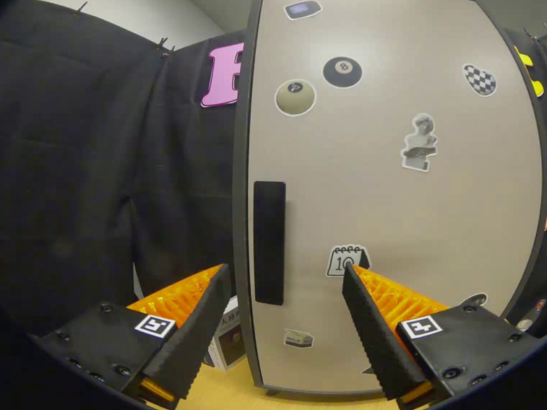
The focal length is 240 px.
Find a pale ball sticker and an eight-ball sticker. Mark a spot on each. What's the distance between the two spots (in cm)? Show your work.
Pale ball sticker: at (295, 97), depth: about 24.1 cm
Eight-ball sticker: at (342, 72), depth: about 23.0 cm
Gap across the image: about 5.9 cm
Depth gap = 24.1 - 23.0 = 1.1 cm
Straight-line distance = sqrt(gap across the image^2 + depth gap^2) = sqrt(5.9^2 + 1.1^2) = 6.0 cm
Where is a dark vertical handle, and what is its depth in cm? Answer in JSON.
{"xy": [269, 242], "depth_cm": 22.8}
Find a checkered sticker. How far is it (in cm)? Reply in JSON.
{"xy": [479, 79], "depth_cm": 18.7}
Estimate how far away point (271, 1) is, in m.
0.263
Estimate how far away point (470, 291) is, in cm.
18.4
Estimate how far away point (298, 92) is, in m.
0.241
